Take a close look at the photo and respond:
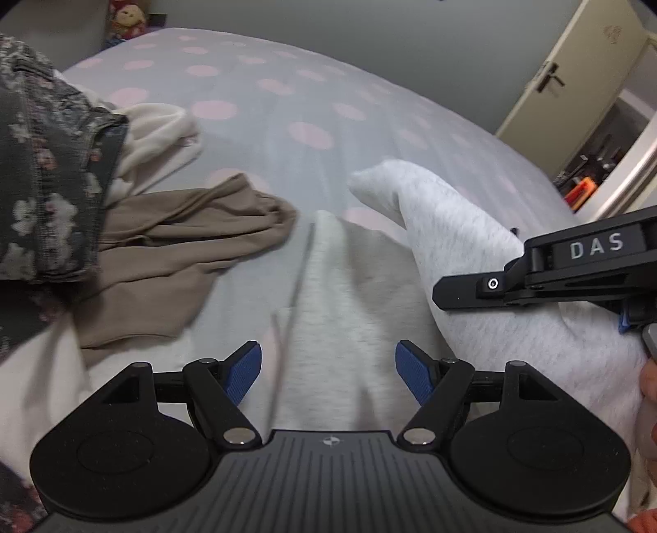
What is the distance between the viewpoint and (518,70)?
4.388ft

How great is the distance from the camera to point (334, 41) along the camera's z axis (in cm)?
132.6

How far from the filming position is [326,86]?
0.606 meters

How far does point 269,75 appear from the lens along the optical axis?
54.4cm

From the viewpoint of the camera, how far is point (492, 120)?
1.638 m

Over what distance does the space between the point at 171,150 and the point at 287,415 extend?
0.910 ft

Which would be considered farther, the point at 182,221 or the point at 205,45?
the point at 205,45

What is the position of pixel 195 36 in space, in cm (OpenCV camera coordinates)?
(-39.7, -71.0, 63.8)

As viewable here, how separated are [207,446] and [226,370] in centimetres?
4.9

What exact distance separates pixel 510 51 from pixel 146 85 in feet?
6.510

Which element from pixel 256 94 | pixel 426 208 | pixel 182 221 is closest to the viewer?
pixel 426 208

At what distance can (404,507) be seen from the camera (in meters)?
0.041

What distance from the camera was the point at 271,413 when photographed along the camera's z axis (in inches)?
7.44

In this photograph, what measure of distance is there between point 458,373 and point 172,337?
6.93 inches

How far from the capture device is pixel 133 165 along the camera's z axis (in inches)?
8.66

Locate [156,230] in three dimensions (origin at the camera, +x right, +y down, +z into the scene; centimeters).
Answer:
(-13.9, -3.5, 21.7)

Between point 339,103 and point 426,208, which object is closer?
point 426,208
